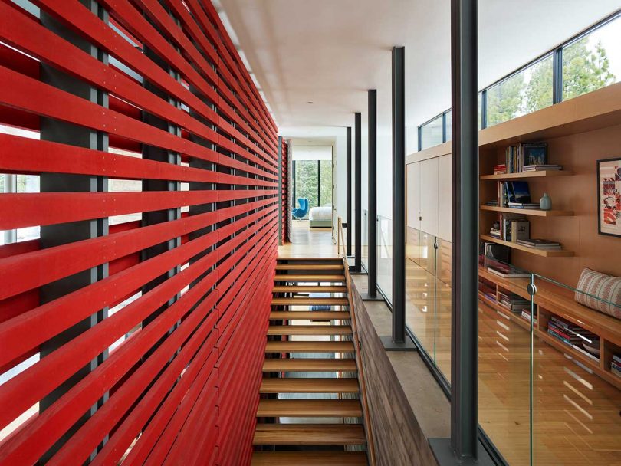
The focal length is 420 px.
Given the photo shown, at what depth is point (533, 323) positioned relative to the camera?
1.59 meters

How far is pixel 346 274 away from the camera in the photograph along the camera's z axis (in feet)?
21.2

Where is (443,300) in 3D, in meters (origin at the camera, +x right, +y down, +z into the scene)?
(0.87, 0.44, 2.73)

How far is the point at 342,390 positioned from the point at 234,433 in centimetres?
208

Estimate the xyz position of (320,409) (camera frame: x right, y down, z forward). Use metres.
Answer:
(0.12, 2.03, 4.81)

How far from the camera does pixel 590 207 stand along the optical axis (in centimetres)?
377

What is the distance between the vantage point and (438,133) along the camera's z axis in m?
7.97

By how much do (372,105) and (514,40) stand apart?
192 centimetres

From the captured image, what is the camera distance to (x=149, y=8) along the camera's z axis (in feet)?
4.71

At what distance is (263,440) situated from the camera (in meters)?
4.53

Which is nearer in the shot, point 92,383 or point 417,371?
point 92,383

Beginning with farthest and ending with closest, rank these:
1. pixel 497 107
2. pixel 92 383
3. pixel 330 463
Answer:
pixel 497 107 > pixel 330 463 > pixel 92 383

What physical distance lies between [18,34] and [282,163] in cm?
926

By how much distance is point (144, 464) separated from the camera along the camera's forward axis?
1456mm

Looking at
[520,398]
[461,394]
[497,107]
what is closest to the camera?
[520,398]

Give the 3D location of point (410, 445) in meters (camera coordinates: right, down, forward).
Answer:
(0.61, 1.29, 2.53)

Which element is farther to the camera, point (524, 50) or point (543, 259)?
point (543, 259)

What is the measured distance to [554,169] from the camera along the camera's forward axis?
403 cm

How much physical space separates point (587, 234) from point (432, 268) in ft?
6.05

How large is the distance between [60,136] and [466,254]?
1.72m

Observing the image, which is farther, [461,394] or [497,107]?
[497,107]

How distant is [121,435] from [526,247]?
426 cm

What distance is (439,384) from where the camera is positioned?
2.81 metres
